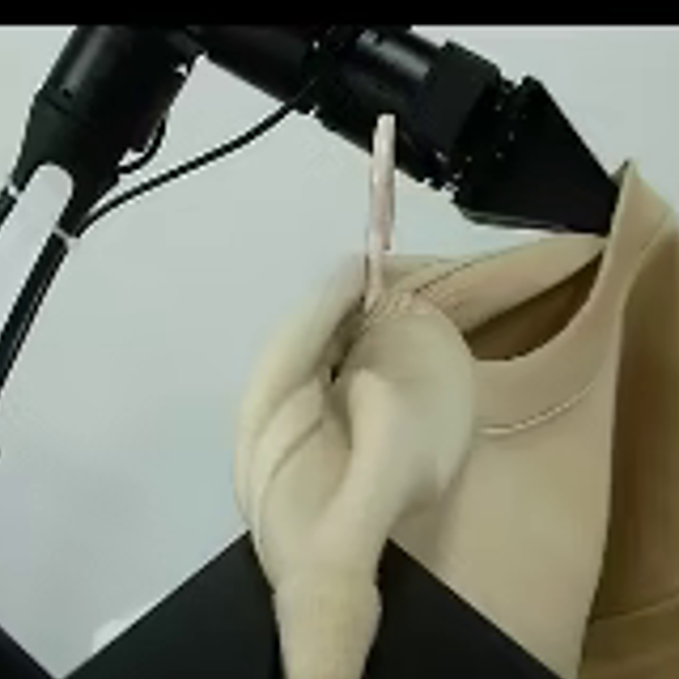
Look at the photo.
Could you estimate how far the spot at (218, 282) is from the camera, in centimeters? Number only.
113.0
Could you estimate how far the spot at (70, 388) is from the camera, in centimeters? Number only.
114.2
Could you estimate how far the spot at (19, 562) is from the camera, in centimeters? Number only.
115.1
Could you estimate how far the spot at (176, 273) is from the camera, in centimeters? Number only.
112.9
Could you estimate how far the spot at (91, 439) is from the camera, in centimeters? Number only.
115.3
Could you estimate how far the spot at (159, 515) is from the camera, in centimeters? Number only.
116.4
